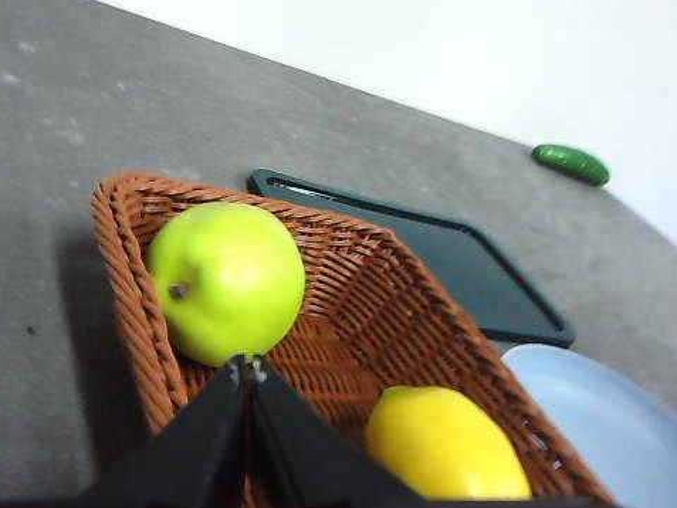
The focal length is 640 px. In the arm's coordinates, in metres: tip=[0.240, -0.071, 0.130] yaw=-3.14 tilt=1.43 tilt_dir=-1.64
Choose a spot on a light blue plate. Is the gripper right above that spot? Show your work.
Light blue plate: at (629, 437)
Spot straight below the gripper: below the picture
Gap right in the picture ≈ 0.341 m
Gap up in the picture ≈ 0.221 m
Picture right, in the arm's axes = (cos(yaw), sin(yaw)) = (cos(-3.14), sin(-3.14)) = (-1.000, -0.002)
Picture up, in the arm's axes = (-sin(yaw), cos(yaw)) = (0.002, -1.000)
Move = gap right × picture right + gap up × picture up = 0.341 × (-1.000, -0.002) + 0.221 × (0.002, -1.000) = (-0.341, -0.222) m
Target = tip + move = (0.240, -0.071) + (-0.341, -0.222) = (-0.101, -0.293) m
Distance to move = √((-0.341)² + (-0.222)²) = 0.407 m
Lined up (within 0.02 m)? 0.407 ≥ 0.02, so no
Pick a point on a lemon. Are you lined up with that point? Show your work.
Lemon: at (430, 436)
Spot straight below the gripper: below the picture
Gap right in the picture ≈ 0.106 m
Gap up in the picture ≈ 0.080 m
Picture right, in the arm's axes = (cos(yaw), sin(yaw)) = (cos(-3.14), sin(-3.14)) = (-1.000, -0.002)
Picture up, in the arm's axes = (-sin(yaw), cos(yaw)) = (0.002, -1.000)
Move = gap right × picture right + gap up × picture up = 0.106 × (-1.000, -0.002) + 0.080 × (0.002, -1.000) = (-0.106, -0.080) m
Target = tip + move = (0.240, -0.071) + (-0.106, -0.080) = (0.134, -0.151) m
Distance to move = √((-0.106)² + (-0.080)²) = 0.133 m
Lined up (within 0.02 m)? 0.133 ≥ 0.02, so no
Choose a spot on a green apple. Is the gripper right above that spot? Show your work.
Green apple: at (226, 266)
Spot straight below the gripper: below the picture
Gap right in the picture ≈ 0.011 m
Gap up in the picture ≈ 0.117 m
Picture right, in the arm's axes = (cos(yaw), sin(yaw)) = (cos(-3.14), sin(-3.14)) = (-1.000, -0.002)
Picture up, in the arm's axes = (-sin(yaw), cos(yaw)) = (0.002, -1.000)
Move = gap right × picture right + gap up × picture up = 0.011 × (-1.000, -0.002) + 0.117 × (0.002, -1.000) = (-0.011, -0.117) m
Target = tip + move = (0.240, -0.071) + (-0.011, -0.117) = (0.229, -0.188) m
Distance to move = √((-0.011)² + (-0.117)²) = 0.118 m
Lined up (within 0.02 m)? 0.118 ≥ 0.02, so no
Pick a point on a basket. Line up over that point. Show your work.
Basket: at (381, 324)
Spot straight below the gripper: below the picture
Gap right in the picture ≈ 0.123 m
Gap up in the picture ≈ 0.195 m
Picture right, in the arm's axes = (cos(yaw), sin(yaw)) = (cos(-3.14), sin(-3.14)) = (-1.000, -0.002)
Picture up, in the arm's axes = (-sin(yaw), cos(yaw)) = (0.002, -1.000)
Move = gap right × picture right + gap up × picture up = 0.123 × (-1.000, -0.002) + 0.195 × (0.002, -1.000) = (-0.123, -0.195) m
Target = tip + move = (0.240, -0.071) + (-0.123, -0.195) = (0.117, -0.266) m
Distance to move = √((-0.123)² + (-0.195)²) = 0.231 m
Lined up to begin with (within 0.02 m)? 0.231 ≥ 0.02, so no
